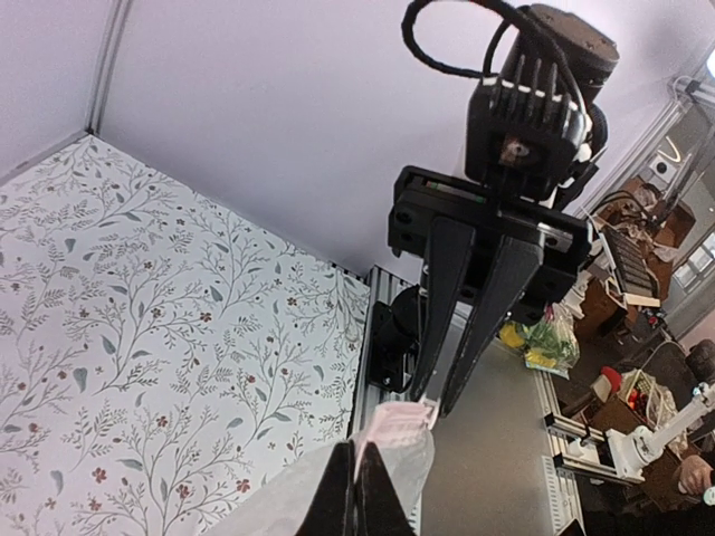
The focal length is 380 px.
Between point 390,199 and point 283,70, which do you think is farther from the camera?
point 390,199

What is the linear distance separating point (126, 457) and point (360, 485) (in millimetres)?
404

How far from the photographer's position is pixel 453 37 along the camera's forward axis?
560mm

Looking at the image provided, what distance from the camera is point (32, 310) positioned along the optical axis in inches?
14.79

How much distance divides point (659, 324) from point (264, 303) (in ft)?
17.343

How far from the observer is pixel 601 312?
3185mm

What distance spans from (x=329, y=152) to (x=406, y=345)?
0.385 metres

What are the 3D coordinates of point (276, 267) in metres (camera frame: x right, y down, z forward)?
(-0.141, 0.008, 0.689)

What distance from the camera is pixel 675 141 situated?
55.2 cm

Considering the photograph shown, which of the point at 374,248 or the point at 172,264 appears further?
the point at 374,248

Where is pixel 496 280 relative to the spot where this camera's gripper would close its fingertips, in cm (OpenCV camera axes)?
(6.0, -4.4, 5.9)

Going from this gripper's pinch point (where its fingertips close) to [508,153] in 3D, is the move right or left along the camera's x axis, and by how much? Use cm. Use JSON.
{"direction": "right", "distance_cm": 5.0}

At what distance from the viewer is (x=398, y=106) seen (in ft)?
2.107

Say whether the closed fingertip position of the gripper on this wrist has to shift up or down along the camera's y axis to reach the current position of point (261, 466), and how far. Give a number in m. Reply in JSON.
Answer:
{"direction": "down", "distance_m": 0.200}

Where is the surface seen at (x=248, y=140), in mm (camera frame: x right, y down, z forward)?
(-208, -244, 710)

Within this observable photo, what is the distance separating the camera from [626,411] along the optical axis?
1.072 meters

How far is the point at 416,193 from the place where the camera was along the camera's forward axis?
6.83 inches

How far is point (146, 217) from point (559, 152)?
65.9 cm

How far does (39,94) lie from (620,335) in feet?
16.270

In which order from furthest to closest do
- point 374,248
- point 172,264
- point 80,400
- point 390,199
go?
point 374,248
point 390,199
point 172,264
point 80,400

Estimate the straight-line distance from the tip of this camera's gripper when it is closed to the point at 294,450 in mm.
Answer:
420

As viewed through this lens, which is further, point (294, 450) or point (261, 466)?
point (294, 450)

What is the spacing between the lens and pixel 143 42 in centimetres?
60.2

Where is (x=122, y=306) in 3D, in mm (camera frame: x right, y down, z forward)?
(-324, 61, 465)

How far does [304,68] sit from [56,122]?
1.689 feet

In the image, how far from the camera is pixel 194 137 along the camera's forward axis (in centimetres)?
71.6

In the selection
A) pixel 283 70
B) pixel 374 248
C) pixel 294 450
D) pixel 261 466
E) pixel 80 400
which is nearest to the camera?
pixel 80 400
